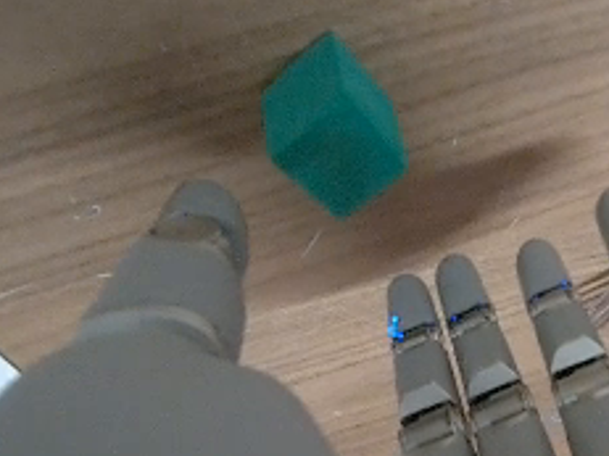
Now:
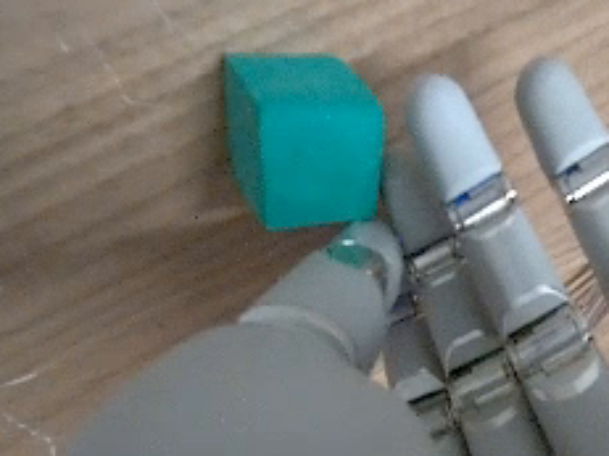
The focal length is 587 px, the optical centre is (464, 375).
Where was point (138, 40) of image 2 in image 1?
[220, 49]
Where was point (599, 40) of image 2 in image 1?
out of view
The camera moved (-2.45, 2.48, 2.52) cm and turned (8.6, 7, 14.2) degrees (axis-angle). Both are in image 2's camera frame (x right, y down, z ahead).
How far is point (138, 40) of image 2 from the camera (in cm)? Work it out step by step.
Same point in image 1: (220, 49)
Lens distortion: small, but non-square pixels can throw off triangulation
Depth ≈ 10.5 cm
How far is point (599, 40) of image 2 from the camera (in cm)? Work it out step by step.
Same point in image 1: out of view, so can't triangulate
Depth ≈ 15.4 cm
